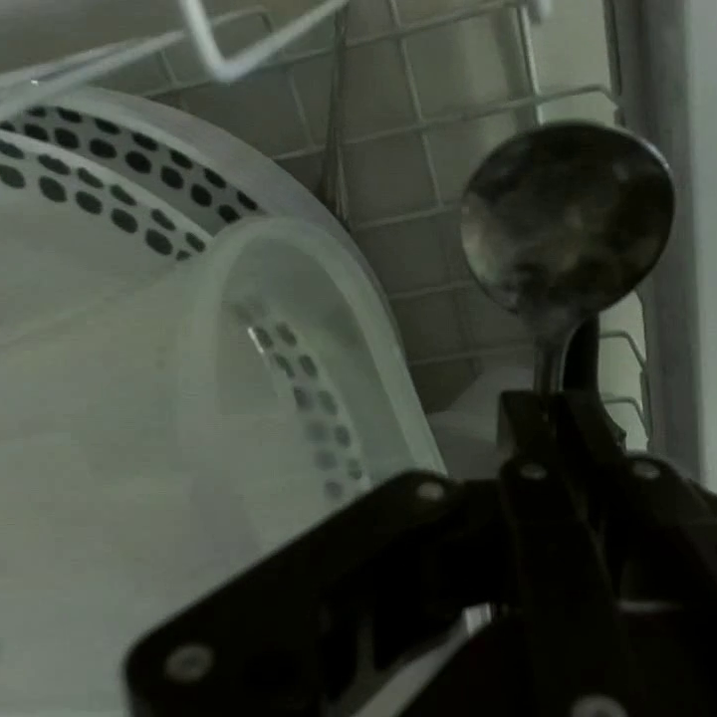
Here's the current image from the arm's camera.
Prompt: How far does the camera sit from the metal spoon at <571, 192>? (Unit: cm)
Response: 16 cm

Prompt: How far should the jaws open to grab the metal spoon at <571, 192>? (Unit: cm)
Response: 4 cm

